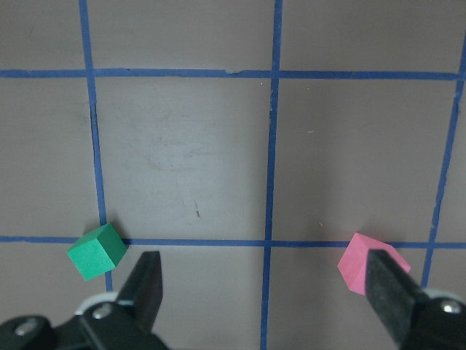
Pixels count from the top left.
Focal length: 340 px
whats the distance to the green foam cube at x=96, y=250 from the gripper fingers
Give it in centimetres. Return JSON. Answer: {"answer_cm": 35.5}
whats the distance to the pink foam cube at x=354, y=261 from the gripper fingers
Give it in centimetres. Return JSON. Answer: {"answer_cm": 34.7}
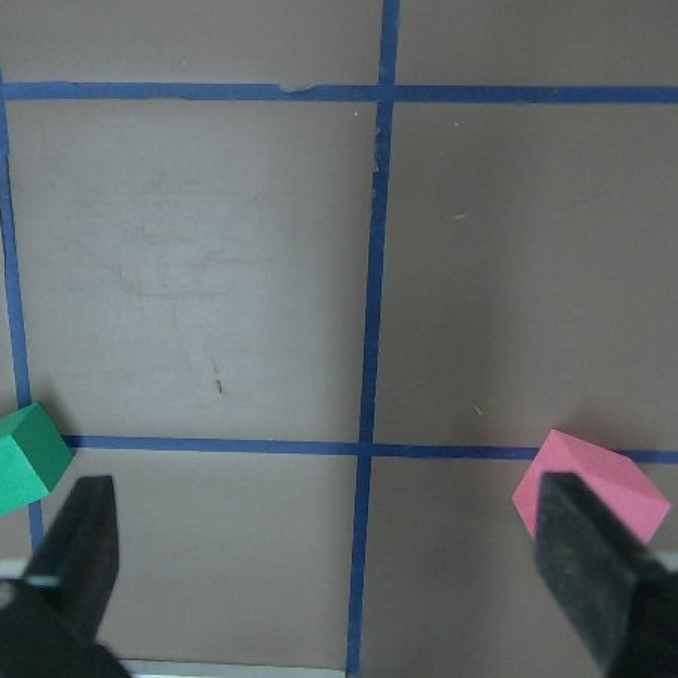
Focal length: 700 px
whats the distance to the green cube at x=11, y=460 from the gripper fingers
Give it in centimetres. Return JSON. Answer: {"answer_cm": 34.2}
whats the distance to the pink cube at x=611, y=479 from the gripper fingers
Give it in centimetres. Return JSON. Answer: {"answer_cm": 33.9}
